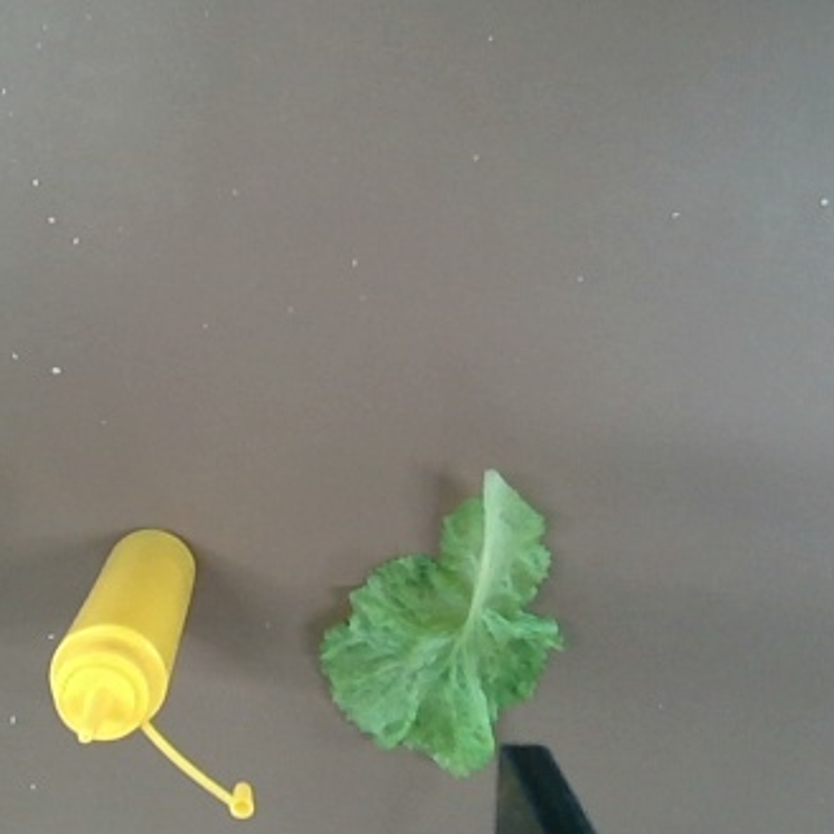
Input: If you stood behind the lens, would the lettuce at (447, 640) be on your right compared to the bottle at (122, 635)? Return JSON.
Output: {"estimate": "yes"}
Input: Would the claim 'the lettuce at (447, 640) sits to the left of the bottle at (122, 635) from the camera's view' be accurate? Return JSON.
Output: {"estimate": "no"}
